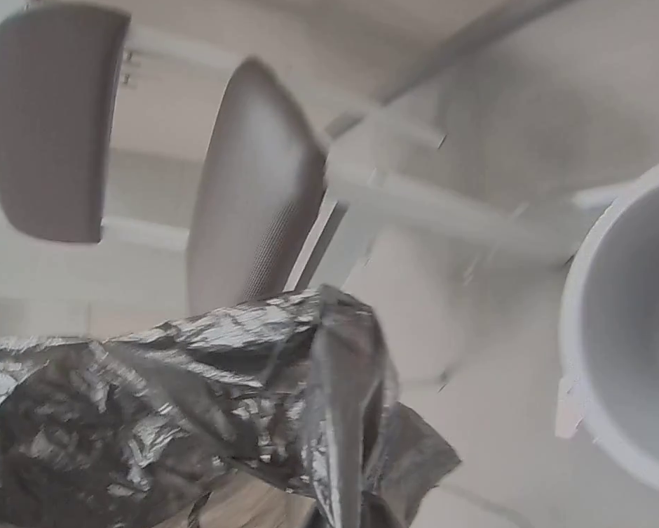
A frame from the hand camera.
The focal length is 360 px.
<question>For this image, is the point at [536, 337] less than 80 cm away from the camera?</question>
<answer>yes</answer>
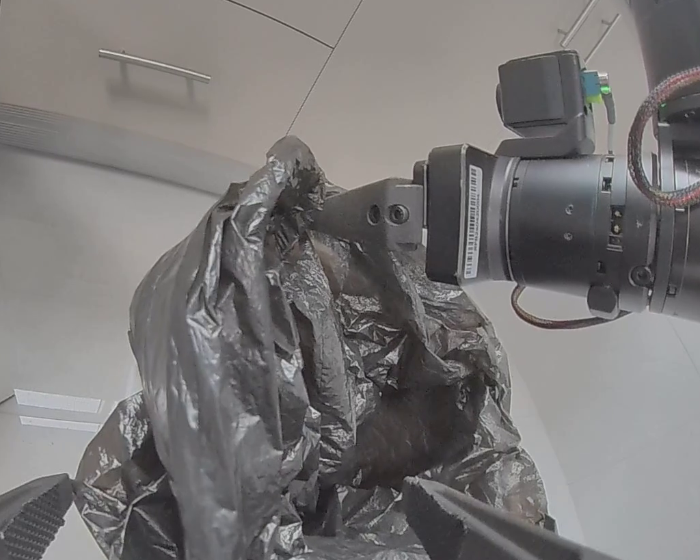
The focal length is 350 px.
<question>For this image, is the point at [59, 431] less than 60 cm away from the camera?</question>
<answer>yes</answer>
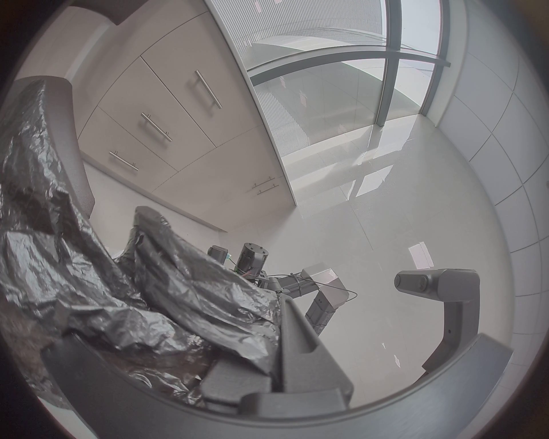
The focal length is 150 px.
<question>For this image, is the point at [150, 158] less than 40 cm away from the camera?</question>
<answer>no</answer>
